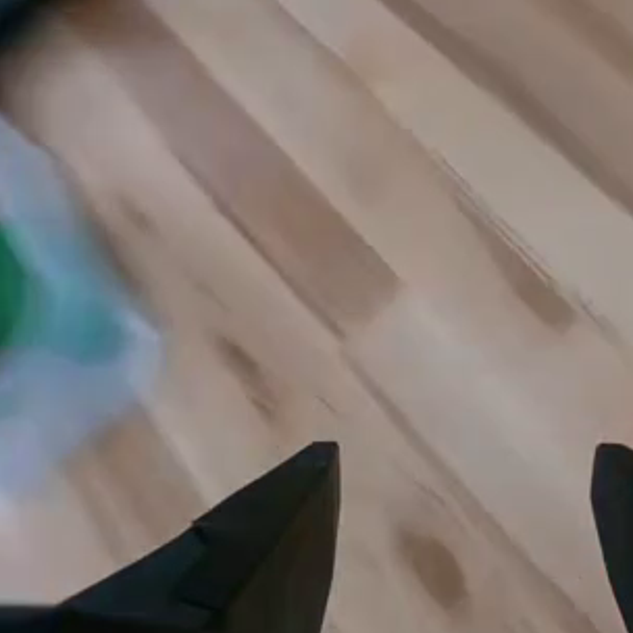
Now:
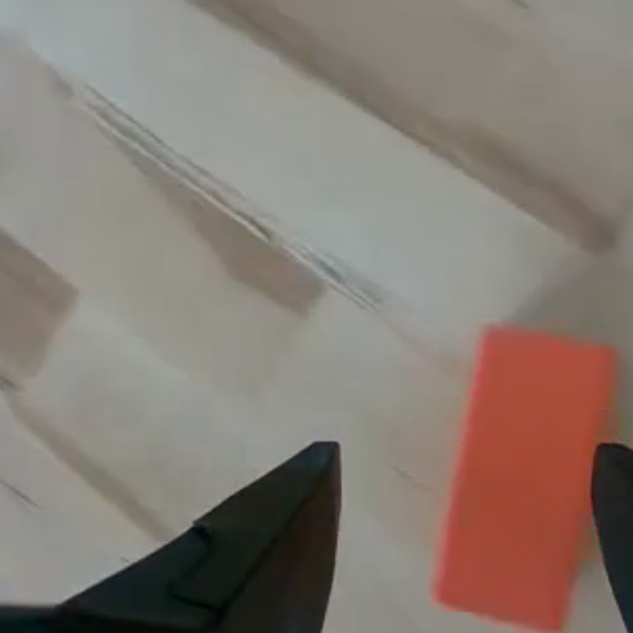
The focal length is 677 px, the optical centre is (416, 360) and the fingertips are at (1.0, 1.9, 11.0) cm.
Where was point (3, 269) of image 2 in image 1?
[353, 258]
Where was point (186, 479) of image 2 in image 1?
[455, 424]
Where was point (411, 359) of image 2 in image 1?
[630, 377]
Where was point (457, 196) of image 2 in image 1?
out of view
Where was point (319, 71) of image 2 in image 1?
[596, 178]
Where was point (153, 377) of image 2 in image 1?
[446, 351]
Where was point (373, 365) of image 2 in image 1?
[604, 376]
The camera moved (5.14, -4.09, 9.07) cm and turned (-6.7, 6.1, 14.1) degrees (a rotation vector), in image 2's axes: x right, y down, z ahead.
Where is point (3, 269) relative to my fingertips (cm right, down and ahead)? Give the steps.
Same point in image 1: (353, 258)
Lens distortion: small
Without the rotation = (353, 258) rotated by (6.7, -6.1, -14.1) degrees = (243, 202)
Disparity in x = 243 - 3 = 240 px
Pixels from centre = 243 - 416 = -173 px
Depth = (focal length · move right - pixels from centre · move ahead) / disparity = (677 · 5.14 - (-173) · 9.07) / 240 = (3479.78 - (-1569.11)) / 240 = 5048.89 / 240 = 21.0 cm
Right of the camera ≈ -13.0 cm
Down from the camera ≈ -2.8 cm
Offset = (right, down, depth) - fingertips = (-13.0, -2.8, 21.0) - (1.0, 1.9, 11.0) = (-14.0, -4.7, 10.0) cm
If I closed now, would that point be between the fingertips? no
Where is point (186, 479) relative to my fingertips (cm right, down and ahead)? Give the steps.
Same point in image 1: (455, 424)
Lens distortion: small
Without the rotation = (455, 424) rotated by (6.7, -6.1, -14.1) degrees = (388, 343)
Disparity in x = 388 - 186 = 202 px
Pixels from centre = 388 - 416 = -28 px
Depth = (focal length · move right - pixels from centre · move ahead) / disparity = (677 · 5.14 - (-28) · 9.07) / 202 = (3479.78 - (-253.96)) / 202 = 3733.74 / 202 = 18.5 cm
Right of the camera = (x - centre x) · depth / focal length = (186 - 416) · 18.5 / 677 = -6.3 cm
Down from the camera = (y - centre y) · depth / focal length = (479 - 360) · 18.5 / 677 = 3.3 cm
Offset = (right, down, depth) - fingertips = (-6.3, 3.3, 18.5) - (1.0, 1.9, 11.0) = (-7.3, 1.4, 7.5) cm
If I closed now, would that point be between the fingertips? no
